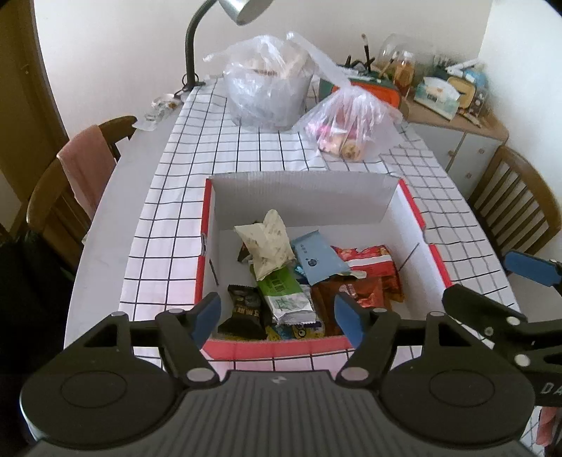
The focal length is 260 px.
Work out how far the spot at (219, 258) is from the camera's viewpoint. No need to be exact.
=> 38 cm.
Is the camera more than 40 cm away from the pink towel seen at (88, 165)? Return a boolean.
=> True
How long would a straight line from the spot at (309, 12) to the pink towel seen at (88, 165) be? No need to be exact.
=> 85 cm.
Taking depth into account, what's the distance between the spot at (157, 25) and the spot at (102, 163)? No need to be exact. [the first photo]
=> 50 cm.
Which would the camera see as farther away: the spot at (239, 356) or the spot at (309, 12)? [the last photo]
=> The spot at (309, 12).
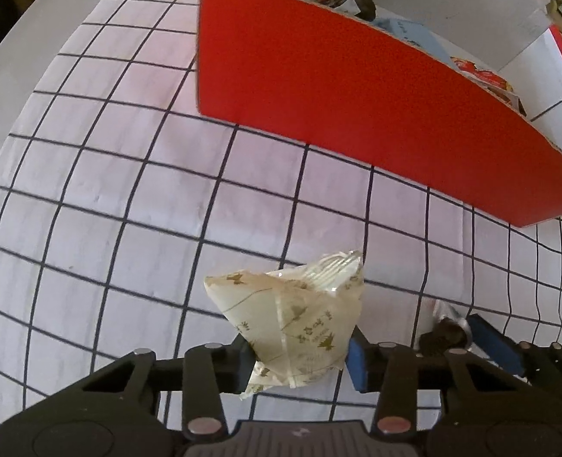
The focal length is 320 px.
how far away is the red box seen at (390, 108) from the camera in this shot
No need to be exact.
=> 15 cm.
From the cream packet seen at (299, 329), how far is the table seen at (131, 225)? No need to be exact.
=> 11 cm.
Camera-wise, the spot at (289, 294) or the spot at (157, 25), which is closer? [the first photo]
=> The spot at (289, 294).
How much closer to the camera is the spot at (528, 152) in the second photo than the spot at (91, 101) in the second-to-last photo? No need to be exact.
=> 61 cm.
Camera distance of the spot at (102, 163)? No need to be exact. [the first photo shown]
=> 61 cm.
